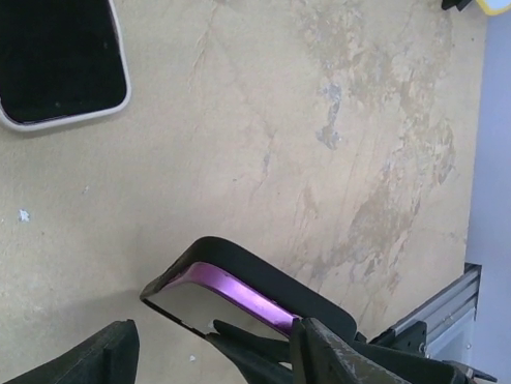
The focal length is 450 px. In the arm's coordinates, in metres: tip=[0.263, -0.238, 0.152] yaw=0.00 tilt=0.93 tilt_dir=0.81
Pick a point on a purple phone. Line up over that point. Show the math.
Purple phone: at (241, 291)
Where the gripper would land: (52, 256)
Error right in the picture ≈ 0.010 m
Error up in the picture ≈ 0.011 m (measured in the arm's xy plane; from this camera angle, the point appears below the landing spot)
Picture right, in the arm's axes = (cos(yaw), sin(yaw)) = (cos(0.00), sin(0.00)) = (1.000, 0.000)
Picture up, in the arm's axes = (-sin(yaw), cos(yaw)) = (0.000, 1.000)
Move = error right · picture right + error up · picture up = 0.010 · (1.000, 0.000) + 0.011 · (0.000, 1.000) = (0.010, 0.011) m
New position = tip + move = (0.263, -0.238) + (0.010, 0.011) = (0.273, -0.227) m
Length of the move = √(0.010² + 0.011²) = 0.015 m
Lined up before the move (within 0.02 m)? 0.015 < 0.02, so yes
